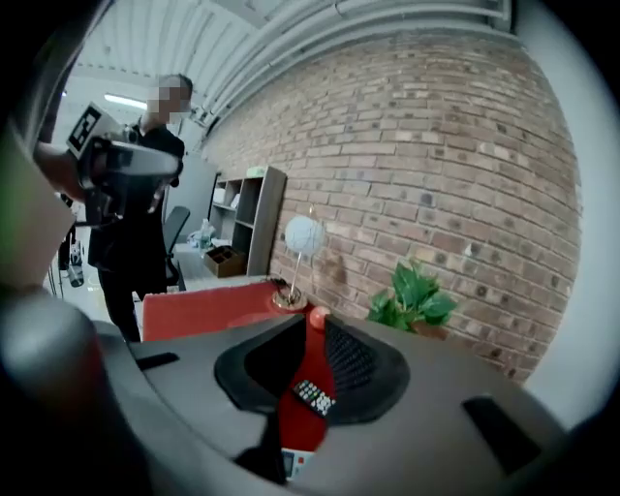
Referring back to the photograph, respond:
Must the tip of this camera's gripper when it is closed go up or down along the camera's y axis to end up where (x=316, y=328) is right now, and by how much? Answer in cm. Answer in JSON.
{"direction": "down", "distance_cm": 25.0}

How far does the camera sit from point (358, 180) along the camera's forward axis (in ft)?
1.823

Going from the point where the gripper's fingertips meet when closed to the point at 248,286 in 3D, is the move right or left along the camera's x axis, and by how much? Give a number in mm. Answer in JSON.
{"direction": "left", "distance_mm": 309}

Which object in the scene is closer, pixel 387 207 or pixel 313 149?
pixel 387 207

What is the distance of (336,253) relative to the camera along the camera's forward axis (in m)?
0.615

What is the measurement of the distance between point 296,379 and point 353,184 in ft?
2.217

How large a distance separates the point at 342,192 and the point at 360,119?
0.372 meters

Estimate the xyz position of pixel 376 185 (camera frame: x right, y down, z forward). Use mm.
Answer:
(234, -227, 515)

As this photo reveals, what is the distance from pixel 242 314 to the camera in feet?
1.468

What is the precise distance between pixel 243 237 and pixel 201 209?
3.200 feet

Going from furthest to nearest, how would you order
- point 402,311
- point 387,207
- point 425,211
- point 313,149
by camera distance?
1. point 313,149
2. point 387,207
3. point 425,211
4. point 402,311

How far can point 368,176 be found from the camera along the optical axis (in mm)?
531

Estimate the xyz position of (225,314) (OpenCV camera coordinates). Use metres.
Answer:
(-0.304, 0.237, 0.416)

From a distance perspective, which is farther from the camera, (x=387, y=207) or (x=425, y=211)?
(x=387, y=207)

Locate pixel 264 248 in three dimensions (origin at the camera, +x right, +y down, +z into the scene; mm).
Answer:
(-297, 25, 825)

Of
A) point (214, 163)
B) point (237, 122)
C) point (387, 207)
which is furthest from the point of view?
point (214, 163)

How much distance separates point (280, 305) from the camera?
52.9 cm

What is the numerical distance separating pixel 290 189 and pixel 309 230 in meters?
0.454

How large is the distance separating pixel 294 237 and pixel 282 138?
2.720ft

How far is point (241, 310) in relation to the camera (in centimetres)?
46.5

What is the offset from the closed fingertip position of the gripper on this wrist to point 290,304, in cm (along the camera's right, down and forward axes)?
(-9.4, 18.8, 44.2)

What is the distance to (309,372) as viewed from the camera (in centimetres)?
29.8

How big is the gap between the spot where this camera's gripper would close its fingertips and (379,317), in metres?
0.327

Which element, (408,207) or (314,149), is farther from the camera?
(314,149)

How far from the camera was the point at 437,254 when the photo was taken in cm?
39.3

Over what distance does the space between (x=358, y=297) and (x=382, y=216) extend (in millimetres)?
329

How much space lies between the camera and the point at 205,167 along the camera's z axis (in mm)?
1283
